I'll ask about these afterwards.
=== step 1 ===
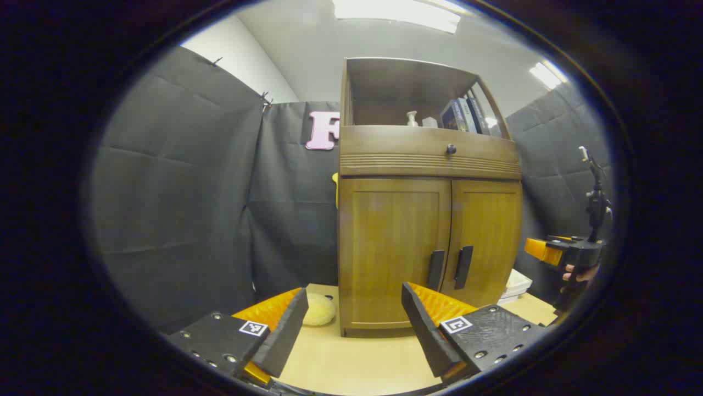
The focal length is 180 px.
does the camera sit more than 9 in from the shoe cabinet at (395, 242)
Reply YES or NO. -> YES.
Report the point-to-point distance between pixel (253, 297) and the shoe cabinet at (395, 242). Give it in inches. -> 38.1
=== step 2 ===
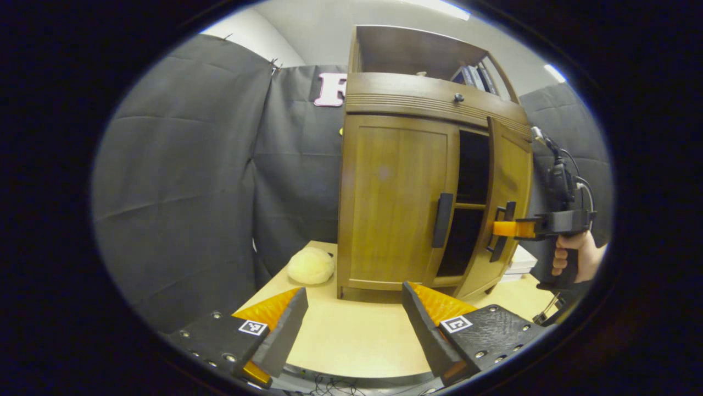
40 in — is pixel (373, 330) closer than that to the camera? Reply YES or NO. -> YES.
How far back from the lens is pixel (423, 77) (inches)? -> 13.5
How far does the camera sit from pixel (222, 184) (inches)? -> 28.2
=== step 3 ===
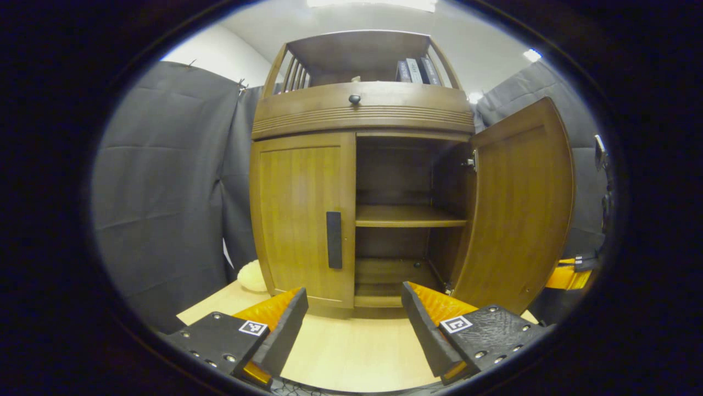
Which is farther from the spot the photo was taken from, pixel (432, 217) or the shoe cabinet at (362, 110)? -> pixel (432, 217)
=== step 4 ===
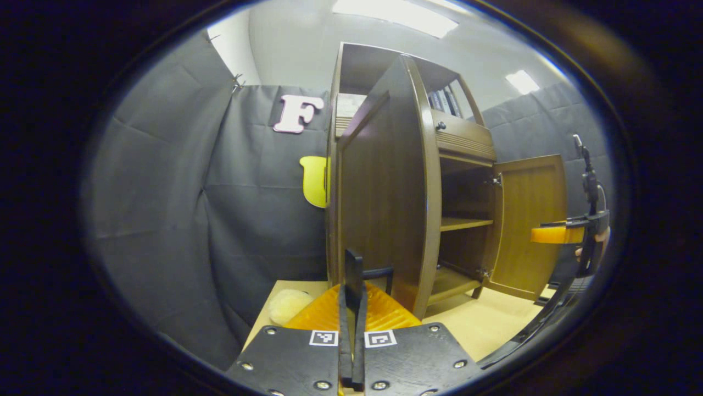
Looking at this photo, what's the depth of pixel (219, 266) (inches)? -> 6.1
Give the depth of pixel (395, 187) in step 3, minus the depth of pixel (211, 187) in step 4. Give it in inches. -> 23.4
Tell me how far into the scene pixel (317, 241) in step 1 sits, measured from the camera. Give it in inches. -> 41.8
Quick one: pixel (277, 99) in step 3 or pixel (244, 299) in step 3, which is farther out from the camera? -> pixel (244, 299) in step 3
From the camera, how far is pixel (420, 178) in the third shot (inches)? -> 27.9
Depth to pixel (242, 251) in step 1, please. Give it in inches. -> 33.0
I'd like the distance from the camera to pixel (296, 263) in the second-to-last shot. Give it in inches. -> 17.3
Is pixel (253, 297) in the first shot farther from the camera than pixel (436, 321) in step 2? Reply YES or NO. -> YES.
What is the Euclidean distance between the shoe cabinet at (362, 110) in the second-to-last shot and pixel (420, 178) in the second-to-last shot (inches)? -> 18.1
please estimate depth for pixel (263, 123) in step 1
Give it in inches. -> 43.3
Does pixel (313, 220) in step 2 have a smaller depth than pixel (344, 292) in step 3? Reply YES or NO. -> NO.
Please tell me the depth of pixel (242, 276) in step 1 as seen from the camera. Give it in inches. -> 30.6
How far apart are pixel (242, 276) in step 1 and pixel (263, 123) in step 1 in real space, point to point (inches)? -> 47.3
